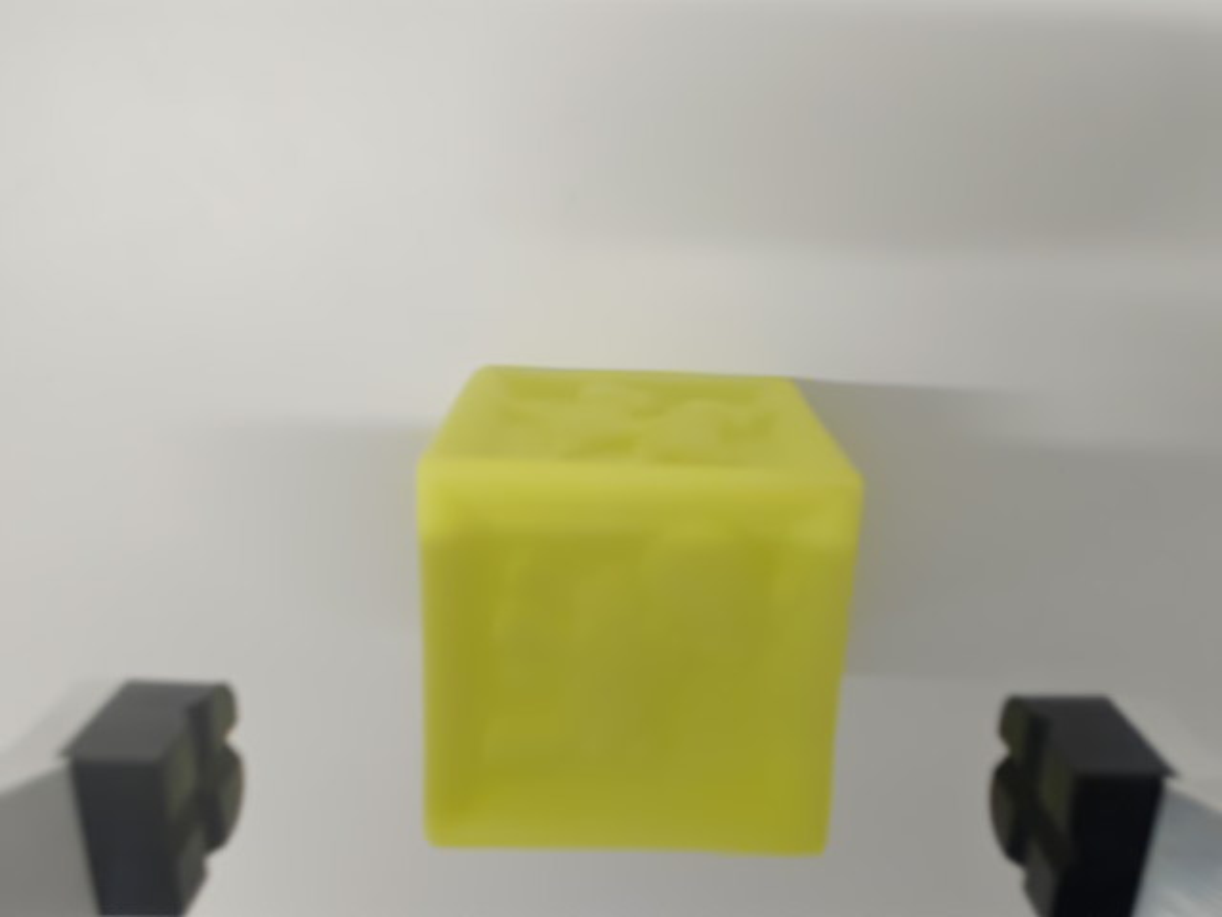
the yellow cube distance from lens: 4.5 inches
the yellow cube width (real): 2.0 inches
